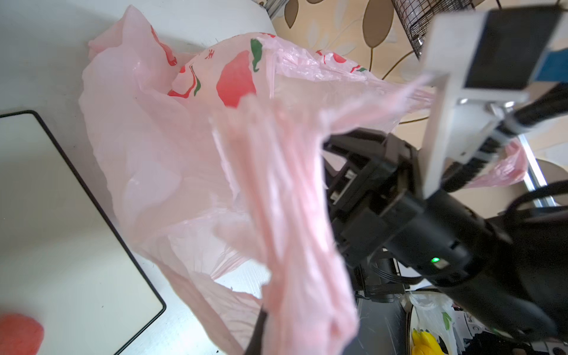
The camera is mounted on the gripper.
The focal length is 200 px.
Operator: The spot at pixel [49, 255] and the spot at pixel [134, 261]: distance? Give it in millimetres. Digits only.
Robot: 62
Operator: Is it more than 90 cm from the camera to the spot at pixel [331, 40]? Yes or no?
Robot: no
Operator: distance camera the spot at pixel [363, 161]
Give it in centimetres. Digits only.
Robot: 12.4
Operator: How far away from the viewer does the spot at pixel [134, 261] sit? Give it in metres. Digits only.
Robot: 0.204
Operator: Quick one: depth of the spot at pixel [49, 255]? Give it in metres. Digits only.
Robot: 0.170
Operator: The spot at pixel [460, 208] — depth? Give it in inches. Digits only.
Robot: 5.0
